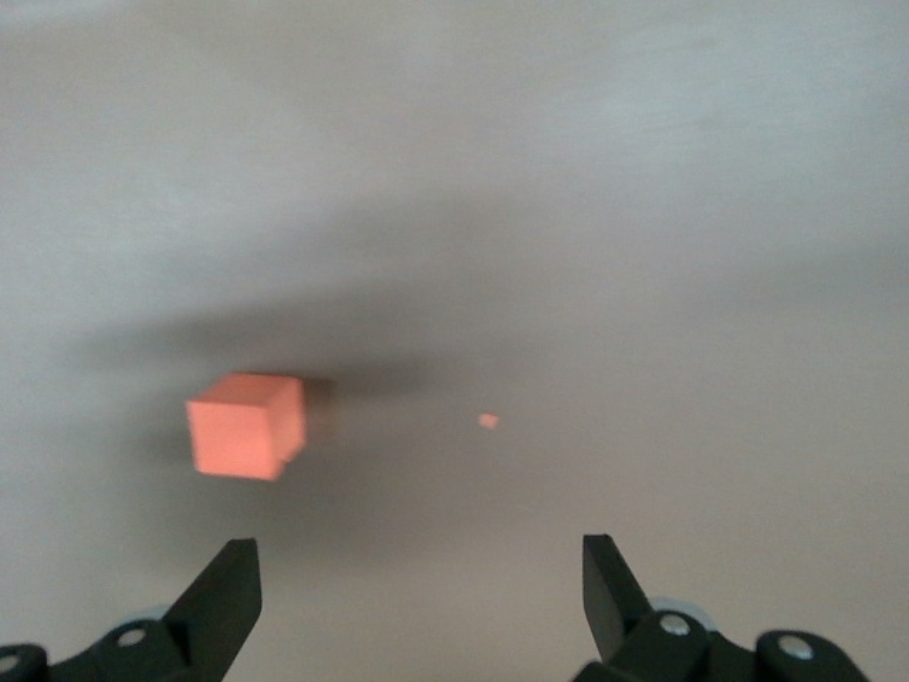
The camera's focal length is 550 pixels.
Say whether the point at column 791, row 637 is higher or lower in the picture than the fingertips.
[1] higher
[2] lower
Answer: 2
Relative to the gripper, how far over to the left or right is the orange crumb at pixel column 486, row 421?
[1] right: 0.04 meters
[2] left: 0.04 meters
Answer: 1
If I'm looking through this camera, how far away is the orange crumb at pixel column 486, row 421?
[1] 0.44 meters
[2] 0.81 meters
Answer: 1
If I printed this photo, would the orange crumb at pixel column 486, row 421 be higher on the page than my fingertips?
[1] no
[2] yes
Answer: 2
